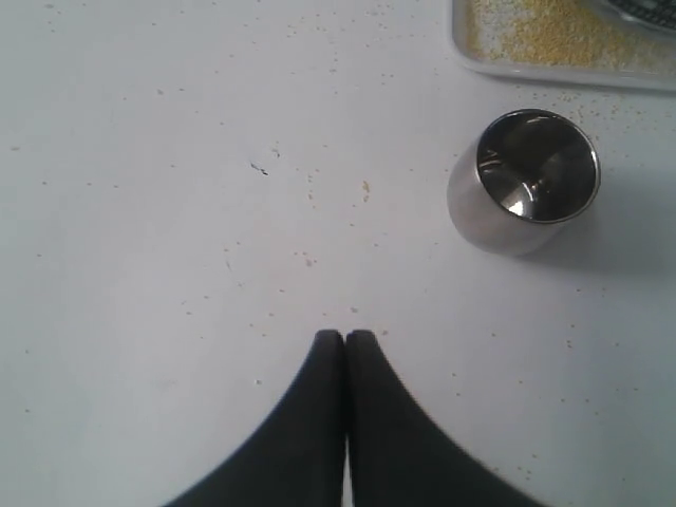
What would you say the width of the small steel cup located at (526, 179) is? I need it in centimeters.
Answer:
8.8 centimetres.
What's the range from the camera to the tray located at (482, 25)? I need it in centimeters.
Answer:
38.4 centimetres.
